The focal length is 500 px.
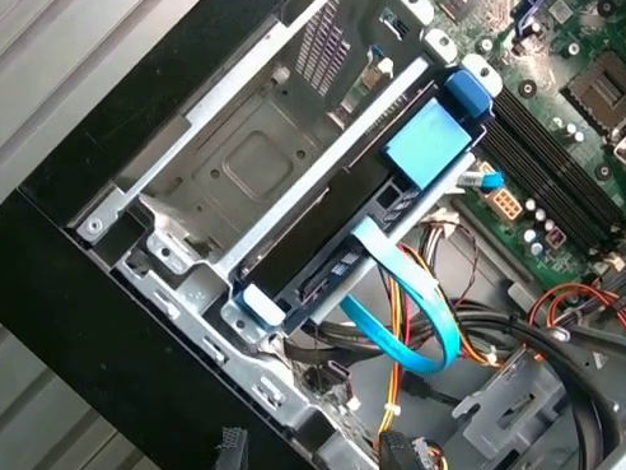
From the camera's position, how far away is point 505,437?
28.9 cm

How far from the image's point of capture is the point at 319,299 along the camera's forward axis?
0.19m

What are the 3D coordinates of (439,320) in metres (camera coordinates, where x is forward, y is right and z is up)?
(0.173, 0.043, -0.029)

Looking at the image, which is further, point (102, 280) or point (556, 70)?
point (556, 70)

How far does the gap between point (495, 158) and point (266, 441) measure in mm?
244

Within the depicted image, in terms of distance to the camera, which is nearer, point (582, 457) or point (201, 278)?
point (201, 278)

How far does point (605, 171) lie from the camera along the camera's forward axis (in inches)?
13.50

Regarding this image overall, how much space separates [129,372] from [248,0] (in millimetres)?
123

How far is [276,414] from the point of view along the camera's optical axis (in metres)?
0.17

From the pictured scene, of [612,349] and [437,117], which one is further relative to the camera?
[612,349]

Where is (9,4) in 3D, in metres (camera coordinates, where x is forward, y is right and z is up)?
(0.314, -0.195, 0.148)

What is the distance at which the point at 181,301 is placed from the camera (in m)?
0.16

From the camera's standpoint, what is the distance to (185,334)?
16.2 centimetres

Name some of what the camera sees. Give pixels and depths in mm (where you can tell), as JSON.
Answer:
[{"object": "disk", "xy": [346, 255], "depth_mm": 185}, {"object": "drive cage", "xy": [243, 159], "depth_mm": 328}, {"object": "light blue data cable", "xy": [424, 289]}]

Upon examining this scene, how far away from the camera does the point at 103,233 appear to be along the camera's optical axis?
15.9cm

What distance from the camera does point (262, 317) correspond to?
16.9cm

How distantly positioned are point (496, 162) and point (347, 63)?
0.444 feet

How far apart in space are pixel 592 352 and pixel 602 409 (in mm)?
65
